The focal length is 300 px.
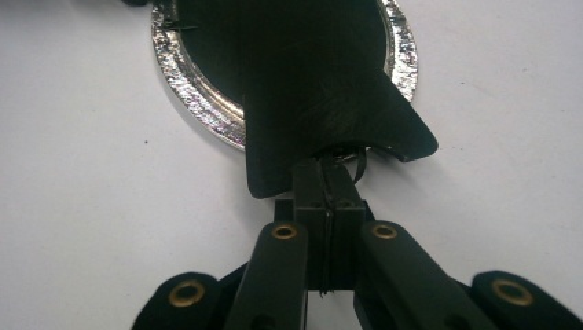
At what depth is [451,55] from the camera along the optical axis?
0.499 ft

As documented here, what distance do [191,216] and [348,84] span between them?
0.075 metres

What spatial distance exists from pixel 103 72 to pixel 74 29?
0.119 ft

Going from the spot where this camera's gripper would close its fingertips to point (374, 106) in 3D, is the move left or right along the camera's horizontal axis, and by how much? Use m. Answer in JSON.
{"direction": "right", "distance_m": 0.020}

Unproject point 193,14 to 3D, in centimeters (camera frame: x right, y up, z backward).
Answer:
(-4.8, 7.5, -14.7)

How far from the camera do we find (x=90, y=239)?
0.104 meters

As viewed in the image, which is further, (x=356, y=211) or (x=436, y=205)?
(x=436, y=205)

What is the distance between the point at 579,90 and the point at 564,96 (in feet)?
0.033

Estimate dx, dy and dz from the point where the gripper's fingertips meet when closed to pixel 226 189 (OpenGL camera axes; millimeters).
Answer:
(-34, -3, -2)

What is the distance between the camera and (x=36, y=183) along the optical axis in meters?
0.113

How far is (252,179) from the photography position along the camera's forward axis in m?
0.093

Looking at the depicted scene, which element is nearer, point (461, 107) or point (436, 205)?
point (436, 205)

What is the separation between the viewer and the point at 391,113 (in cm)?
10.3

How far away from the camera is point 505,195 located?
11.8cm

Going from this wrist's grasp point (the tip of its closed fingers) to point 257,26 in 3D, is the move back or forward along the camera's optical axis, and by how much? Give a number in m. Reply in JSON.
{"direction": "forward", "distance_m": 0.030}

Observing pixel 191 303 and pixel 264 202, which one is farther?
pixel 264 202

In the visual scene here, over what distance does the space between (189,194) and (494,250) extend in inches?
4.50

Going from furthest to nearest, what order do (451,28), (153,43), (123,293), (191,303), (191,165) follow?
(451,28) → (153,43) → (191,165) → (123,293) → (191,303)

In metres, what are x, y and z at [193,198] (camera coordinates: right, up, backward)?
(-0.037, -0.013, -0.112)

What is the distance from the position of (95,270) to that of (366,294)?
0.090m

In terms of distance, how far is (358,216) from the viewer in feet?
0.224

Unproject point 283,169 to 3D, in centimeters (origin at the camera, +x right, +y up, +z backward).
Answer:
(-0.2, -0.2, -9.3)

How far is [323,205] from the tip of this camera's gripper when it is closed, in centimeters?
4.2

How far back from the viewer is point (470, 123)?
0.438 ft

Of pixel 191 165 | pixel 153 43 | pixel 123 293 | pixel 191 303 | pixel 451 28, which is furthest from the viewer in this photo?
pixel 451 28

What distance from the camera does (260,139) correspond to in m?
0.099

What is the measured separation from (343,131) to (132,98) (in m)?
0.096
